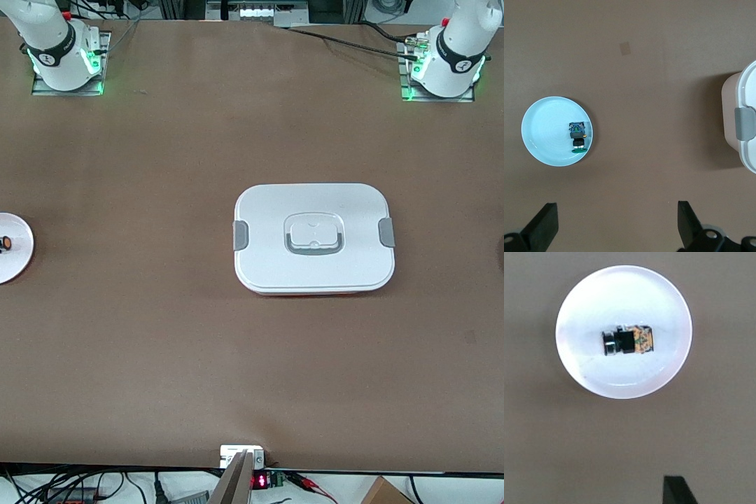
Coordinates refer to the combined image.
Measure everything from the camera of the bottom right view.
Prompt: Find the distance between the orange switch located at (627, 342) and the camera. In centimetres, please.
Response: Its depth is about 53.2 centimetres.

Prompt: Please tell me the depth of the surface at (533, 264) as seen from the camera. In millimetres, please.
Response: I'd estimate 513 millimetres.

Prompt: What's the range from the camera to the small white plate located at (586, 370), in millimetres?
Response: Looks like 564 millimetres.

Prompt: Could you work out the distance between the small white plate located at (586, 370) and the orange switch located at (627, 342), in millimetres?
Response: 78 millimetres

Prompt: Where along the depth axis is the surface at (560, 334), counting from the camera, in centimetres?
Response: Around 53.4 centimetres.

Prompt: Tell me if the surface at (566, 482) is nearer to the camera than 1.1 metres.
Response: yes

